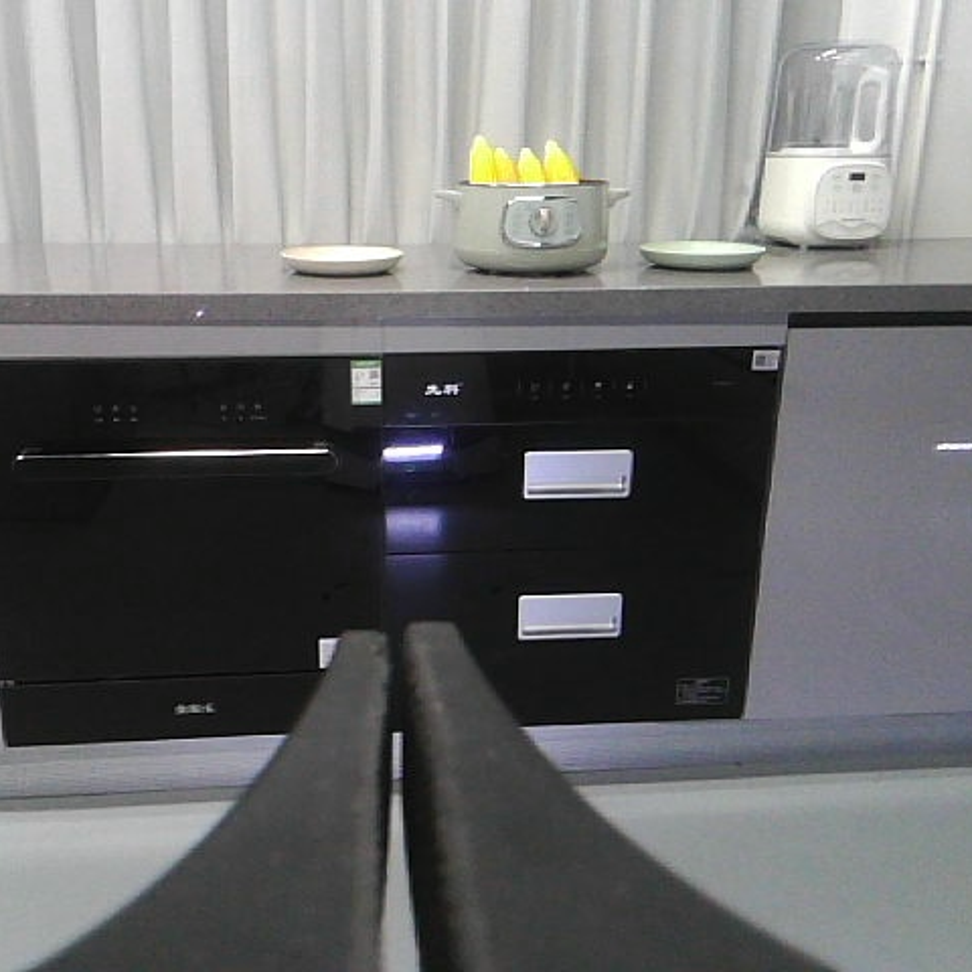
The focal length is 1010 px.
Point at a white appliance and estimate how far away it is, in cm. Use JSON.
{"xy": [827, 173], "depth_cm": 177.5}
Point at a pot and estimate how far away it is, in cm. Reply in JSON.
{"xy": [517, 227], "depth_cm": 158.8}
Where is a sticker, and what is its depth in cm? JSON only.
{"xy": [367, 373], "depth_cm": 141.8}
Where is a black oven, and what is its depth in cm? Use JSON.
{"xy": [197, 517], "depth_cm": 144.3}
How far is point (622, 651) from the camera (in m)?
1.604
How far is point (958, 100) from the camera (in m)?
1.916
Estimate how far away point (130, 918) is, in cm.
6.4
